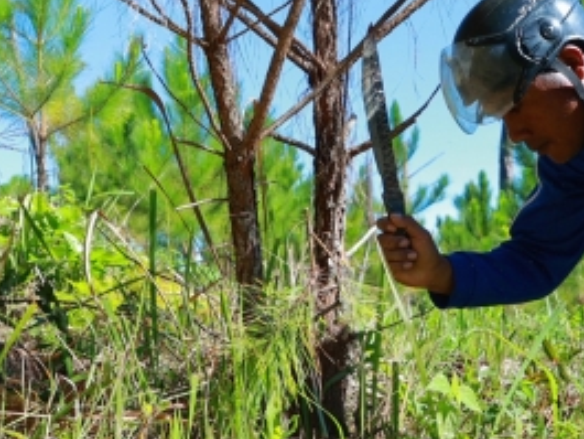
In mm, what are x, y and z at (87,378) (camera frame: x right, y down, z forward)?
(-470, 365, 2925)

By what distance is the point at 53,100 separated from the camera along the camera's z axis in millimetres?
10004

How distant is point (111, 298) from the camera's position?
10.9ft

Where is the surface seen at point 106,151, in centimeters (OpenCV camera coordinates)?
(-150, -56, 1032)

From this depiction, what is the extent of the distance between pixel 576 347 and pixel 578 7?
4.71 feet

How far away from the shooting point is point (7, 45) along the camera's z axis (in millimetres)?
9663

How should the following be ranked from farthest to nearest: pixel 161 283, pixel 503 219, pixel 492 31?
pixel 503 219, pixel 161 283, pixel 492 31

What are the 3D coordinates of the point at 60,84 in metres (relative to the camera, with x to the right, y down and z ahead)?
(-1.78, -1.04, 9.79)

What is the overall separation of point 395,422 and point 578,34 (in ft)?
3.33

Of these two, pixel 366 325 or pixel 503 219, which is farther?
pixel 503 219

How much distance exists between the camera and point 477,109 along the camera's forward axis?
248 cm

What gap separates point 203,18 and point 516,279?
963 mm

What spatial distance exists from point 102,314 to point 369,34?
0.94 metres

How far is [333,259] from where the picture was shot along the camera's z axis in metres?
2.95

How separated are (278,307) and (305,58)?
67 centimetres

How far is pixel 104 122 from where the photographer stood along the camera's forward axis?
10.4 meters

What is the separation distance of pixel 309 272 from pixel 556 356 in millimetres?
915

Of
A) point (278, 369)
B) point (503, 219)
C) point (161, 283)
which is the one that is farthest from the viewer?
point (503, 219)

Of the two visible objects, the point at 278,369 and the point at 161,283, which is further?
the point at 161,283

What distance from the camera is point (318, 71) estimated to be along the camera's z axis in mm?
3123

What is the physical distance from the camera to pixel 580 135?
2508 mm

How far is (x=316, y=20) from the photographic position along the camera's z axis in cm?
312

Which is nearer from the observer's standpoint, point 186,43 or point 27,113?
point 186,43
